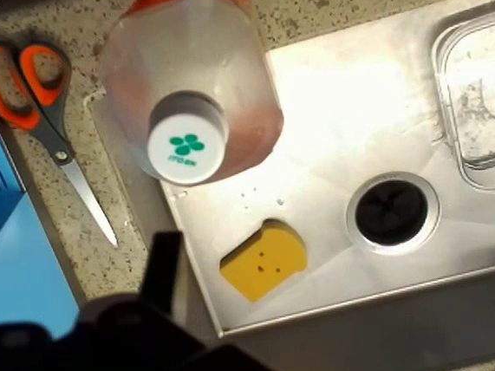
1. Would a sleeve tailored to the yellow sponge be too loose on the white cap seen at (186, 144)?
yes
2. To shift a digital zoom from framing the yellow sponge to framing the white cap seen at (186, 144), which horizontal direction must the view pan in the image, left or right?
left
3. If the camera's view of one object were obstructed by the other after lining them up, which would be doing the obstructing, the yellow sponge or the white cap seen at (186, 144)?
the white cap
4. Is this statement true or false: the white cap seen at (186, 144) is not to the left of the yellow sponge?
false
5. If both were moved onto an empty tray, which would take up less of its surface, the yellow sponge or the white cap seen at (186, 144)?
the white cap
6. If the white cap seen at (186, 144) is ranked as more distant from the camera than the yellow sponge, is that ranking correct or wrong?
wrong
